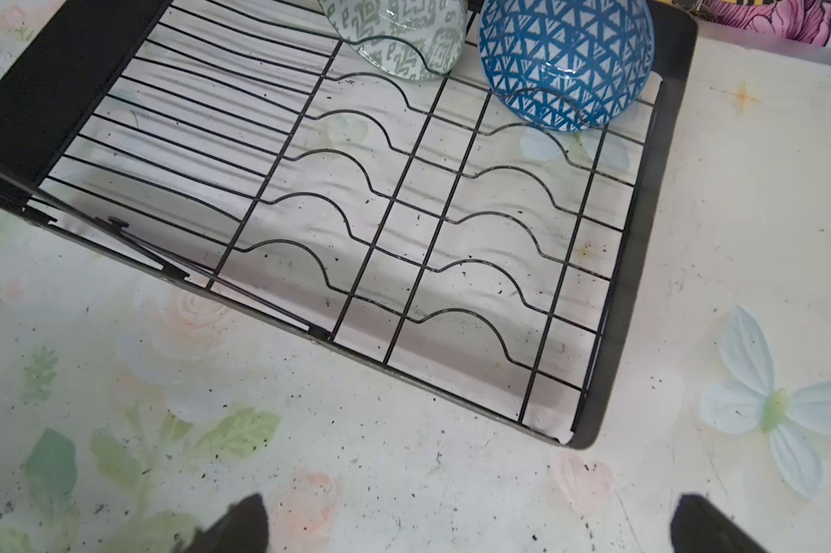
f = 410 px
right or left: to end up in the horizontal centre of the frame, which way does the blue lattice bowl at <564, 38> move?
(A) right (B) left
(B)
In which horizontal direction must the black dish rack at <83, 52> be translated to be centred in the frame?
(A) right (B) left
(A)
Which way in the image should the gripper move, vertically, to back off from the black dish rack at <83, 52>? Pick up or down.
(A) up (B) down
(B)
